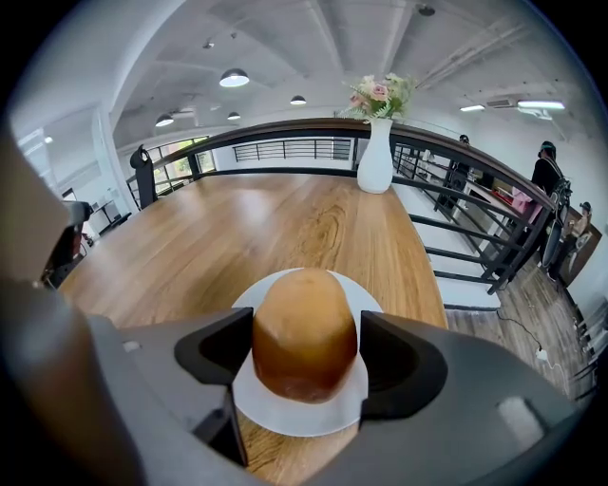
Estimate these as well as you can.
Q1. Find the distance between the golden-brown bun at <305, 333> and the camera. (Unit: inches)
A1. In camera coordinates, the golden-brown bun at <305, 333> has a depth of 2.5 inches.

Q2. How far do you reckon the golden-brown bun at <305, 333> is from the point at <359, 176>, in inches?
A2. The direct distance between the golden-brown bun at <305, 333> and the point at <359, 176> works out to 16.7 inches.

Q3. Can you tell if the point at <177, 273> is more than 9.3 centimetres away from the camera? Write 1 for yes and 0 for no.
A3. 1

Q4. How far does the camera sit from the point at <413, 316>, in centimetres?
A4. The point at <413, 316> lies at roughly 12.3 centimetres from the camera.

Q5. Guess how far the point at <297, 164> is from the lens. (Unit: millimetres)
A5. The depth of the point at <297, 164> is 4927 millimetres.

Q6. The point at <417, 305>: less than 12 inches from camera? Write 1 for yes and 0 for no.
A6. 1

